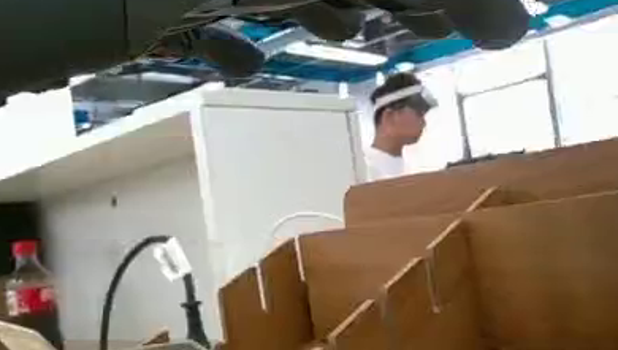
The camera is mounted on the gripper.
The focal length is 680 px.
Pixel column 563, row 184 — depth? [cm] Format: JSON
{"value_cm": 24.7}
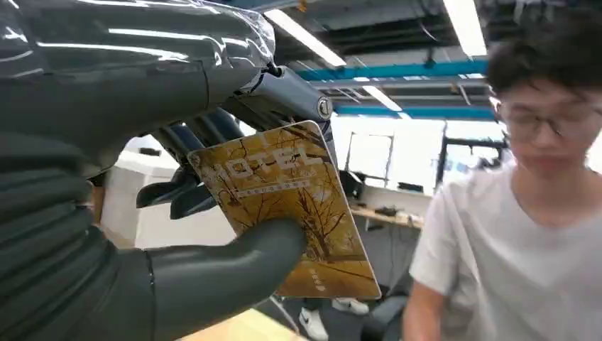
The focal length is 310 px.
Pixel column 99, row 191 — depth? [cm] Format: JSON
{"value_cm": 100.0}
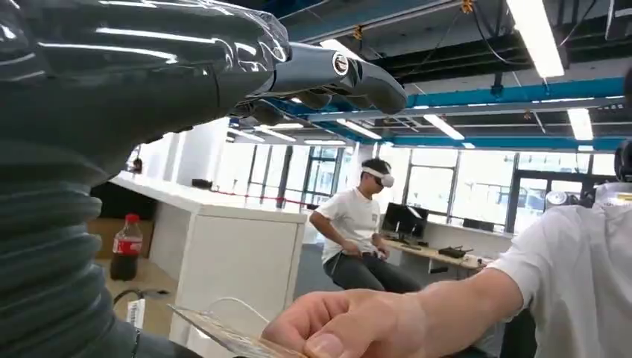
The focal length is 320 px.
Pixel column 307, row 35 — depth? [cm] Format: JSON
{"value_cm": 296.0}
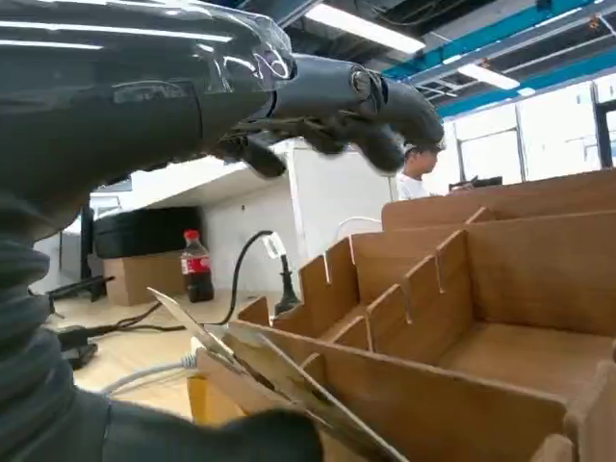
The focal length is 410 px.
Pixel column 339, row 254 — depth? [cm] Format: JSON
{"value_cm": 29.7}
